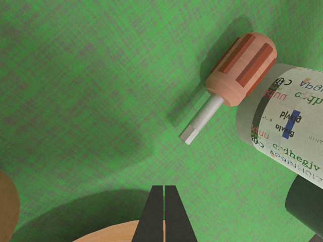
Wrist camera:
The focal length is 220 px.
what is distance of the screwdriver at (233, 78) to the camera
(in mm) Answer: 117 mm or so.
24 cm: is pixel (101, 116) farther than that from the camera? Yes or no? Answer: no
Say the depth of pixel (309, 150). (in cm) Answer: Around 12.0 cm.
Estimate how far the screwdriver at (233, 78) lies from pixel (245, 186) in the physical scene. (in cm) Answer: I'd say 13.7 cm.
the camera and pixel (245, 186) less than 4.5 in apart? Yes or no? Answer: no
